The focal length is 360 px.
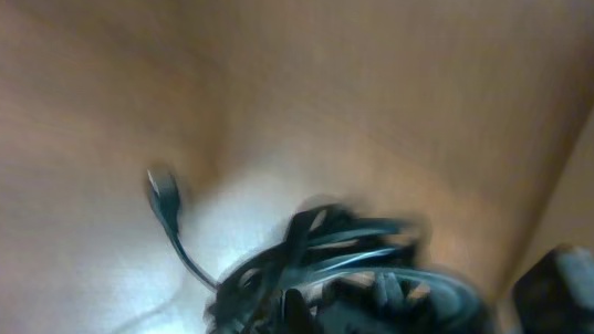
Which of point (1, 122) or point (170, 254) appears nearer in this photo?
point (1, 122)

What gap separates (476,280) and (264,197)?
1.735 ft

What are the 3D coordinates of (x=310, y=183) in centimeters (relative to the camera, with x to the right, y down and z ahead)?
(1.3, 1.6, 35.6)

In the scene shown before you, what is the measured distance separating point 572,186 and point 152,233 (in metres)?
0.853

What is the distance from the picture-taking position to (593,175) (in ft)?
2.447

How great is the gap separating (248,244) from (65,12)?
22.3 cm

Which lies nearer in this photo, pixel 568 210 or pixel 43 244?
pixel 43 244

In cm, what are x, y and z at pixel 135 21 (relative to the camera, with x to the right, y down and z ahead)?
(-10.3, -9.3, 23.0)

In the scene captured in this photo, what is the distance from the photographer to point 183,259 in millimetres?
295

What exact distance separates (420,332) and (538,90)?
22.66 inches

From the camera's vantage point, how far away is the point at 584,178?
75.5 cm

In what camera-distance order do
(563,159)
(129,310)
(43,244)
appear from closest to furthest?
(43,244) → (129,310) → (563,159)

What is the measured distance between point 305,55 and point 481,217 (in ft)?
1.494

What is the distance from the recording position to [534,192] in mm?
715

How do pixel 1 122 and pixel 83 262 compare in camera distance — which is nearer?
pixel 1 122

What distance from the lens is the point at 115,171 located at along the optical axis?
0.807 feet

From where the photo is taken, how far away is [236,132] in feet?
0.961

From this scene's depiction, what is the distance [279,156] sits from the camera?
325 millimetres

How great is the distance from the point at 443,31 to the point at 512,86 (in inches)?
8.04

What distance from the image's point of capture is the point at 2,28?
0.193 m

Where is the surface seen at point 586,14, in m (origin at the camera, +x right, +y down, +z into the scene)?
(0.488, -0.256, 0.620)

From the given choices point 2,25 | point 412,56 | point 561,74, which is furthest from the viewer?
point 561,74

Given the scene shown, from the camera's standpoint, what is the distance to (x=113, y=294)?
26.8cm
